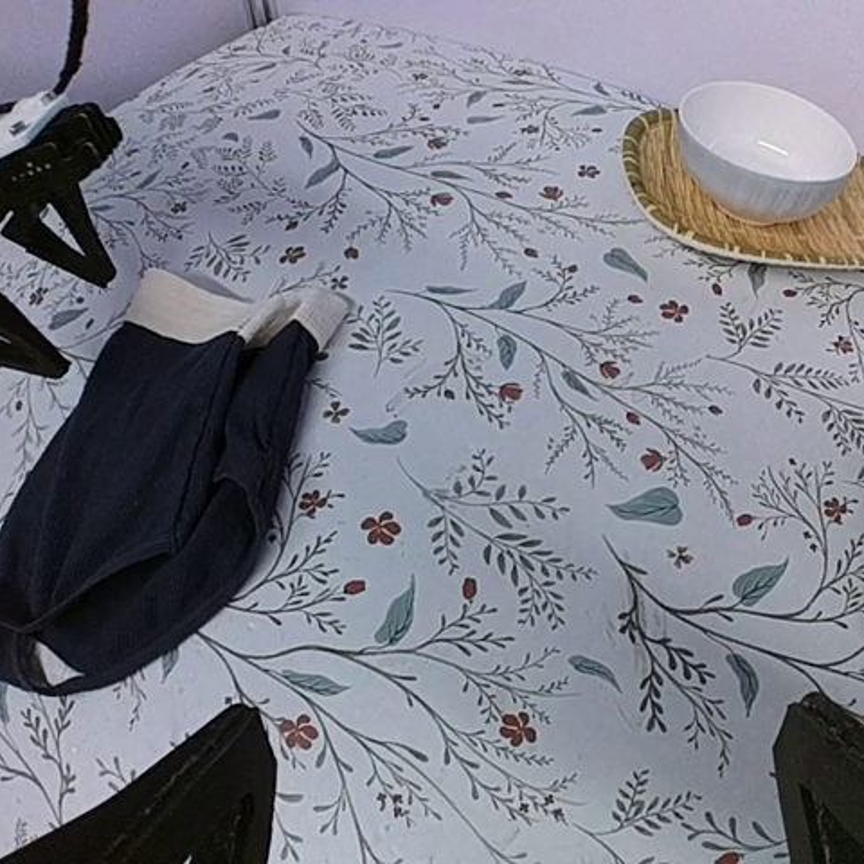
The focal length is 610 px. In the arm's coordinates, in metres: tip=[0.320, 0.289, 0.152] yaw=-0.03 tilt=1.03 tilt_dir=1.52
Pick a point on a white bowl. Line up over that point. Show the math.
White bowl: pixel (769, 153)
Where the gripper would land: (516, 767)
Error right in the picture ≈ 0.181 m
Error up in the picture ≈ 0.350 m
Picture right, in the arm's axes = (cos(yaw), sin(yaw)) = (cos(-0.03), sin(-0.03)) = (1.000, -0.030)
Picture up, in the arm's axes = (-sin(yaw), cos(yaw)) = (0.030, 1.000)
Move = error right × picture right + error up × picture up = 0.181 × (1.000, -0.030) + 0.350 × (0.030, 1.000) = (0.192, 0.345) m
Goal = tip + move = (0.320, 0.289) + (0.192, 0.345) = (0.512, 0.634) m
Length of the move = √(0.192² + 0.345²) = 0.395 m
Lined up before moving (within 0.02 m)? 0.395 ≥ 0.02, so no
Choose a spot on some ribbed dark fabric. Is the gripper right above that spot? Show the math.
Ribbed dark fabric: pixel (137, 522)
Where the gripper would land: (516, 767)
Error right in the picture ≈ -0.171 m
Error up in the picture ≈ 0.093 m
Picture right, in the arm's axes = (cos(yaw), sin(yaw)) = (cos(-0.03), sin(-0.03)) = (1.000, -0.030)
Picture up, in the arm's axes = (-sin(yaw), cos(yaw)) = (0.030, 1.000)
Move = error right × picture right + error up × picture up = -0.171 × (1.000, -0.030) + 0.093 × (0.030, 1.000) = (-0.168, 0.098) m
Goal = tip + move = (0.320, 0.289) + (-0.168, 0.098) = (0.152, 0.387) m
Length of the move = √((-0.168)² + 0.098²) = 0.194 m
Lined up (within 0.02 m)? 0.194 ≥ 0.02, so no
